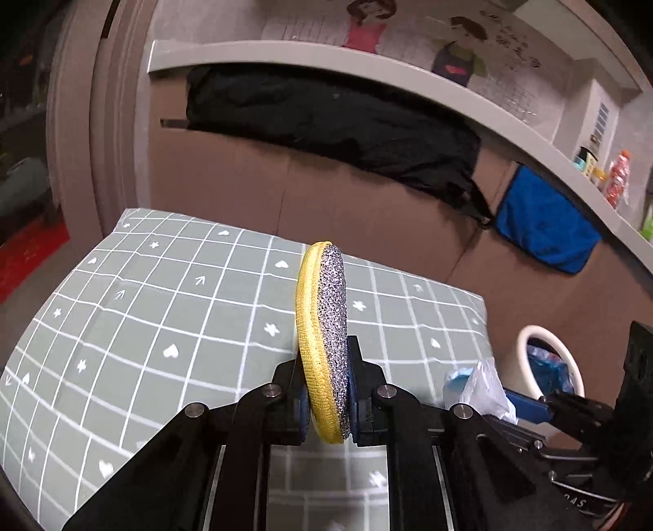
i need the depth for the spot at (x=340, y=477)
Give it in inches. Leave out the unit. 6.0
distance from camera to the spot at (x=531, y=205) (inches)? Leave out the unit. 15.5
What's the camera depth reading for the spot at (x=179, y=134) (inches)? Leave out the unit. 20.5
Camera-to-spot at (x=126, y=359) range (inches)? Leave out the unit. 6.7
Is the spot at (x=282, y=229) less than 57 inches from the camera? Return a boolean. true
